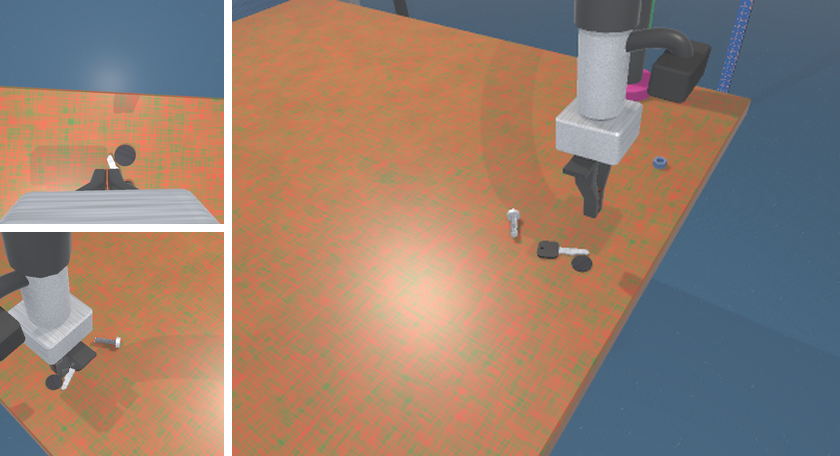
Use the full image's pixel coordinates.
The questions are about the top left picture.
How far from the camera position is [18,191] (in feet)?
0.688

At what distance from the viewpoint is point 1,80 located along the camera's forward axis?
3.032ft

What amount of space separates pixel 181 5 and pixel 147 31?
0.202 m

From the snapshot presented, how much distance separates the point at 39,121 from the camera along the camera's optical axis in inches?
8.16

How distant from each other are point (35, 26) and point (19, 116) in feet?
2.822

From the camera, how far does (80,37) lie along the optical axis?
0.934 metres

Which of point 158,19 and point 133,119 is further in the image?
point 158,19

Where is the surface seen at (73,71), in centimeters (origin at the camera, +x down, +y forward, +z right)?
(-19.1, 94.0, -18.5)

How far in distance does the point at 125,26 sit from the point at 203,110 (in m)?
0.831

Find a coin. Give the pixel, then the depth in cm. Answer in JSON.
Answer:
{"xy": [125, 155], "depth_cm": 21.2}

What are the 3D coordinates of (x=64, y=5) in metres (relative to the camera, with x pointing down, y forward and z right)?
(-0.496, 0.922, -0.222)

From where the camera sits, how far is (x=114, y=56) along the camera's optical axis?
94.7 cm

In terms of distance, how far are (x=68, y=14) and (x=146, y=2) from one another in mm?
370

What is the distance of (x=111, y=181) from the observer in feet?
0.422

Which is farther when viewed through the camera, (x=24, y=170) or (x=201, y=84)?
(x=201, y=84)

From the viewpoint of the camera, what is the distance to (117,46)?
0.945 m

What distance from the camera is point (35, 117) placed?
0.207 meters
